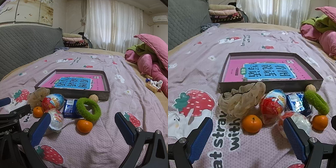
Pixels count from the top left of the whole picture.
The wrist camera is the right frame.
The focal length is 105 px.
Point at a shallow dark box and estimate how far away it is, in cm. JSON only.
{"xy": [271, 84], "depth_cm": 25.9}
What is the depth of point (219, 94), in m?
0.261
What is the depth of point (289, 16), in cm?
223.8
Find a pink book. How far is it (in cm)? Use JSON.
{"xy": [266, 70], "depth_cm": 35.2}
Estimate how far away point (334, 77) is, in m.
0.343
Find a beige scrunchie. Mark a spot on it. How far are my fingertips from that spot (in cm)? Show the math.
Where the fingertips would meet: at (248, 117), depth ~ 13.1 cm
Beige scrunchie: at (240, 99), depth ~ 18.9 cm
Ahead = object depth - fingertip depth = 18.9 - 13.1 = 5.8 cm
Right of the fingertips ~ -1.5 cm
Down from the fingertips ~ -1.8 cm
Distance = sqrt(ahead**2 + right**2 + down**2) = sqrt(5.8**2 + (-1.5)**2 + (-1.8)**2) = 6.3 cm
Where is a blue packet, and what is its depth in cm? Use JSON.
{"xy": [297, 103], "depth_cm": 21.8}
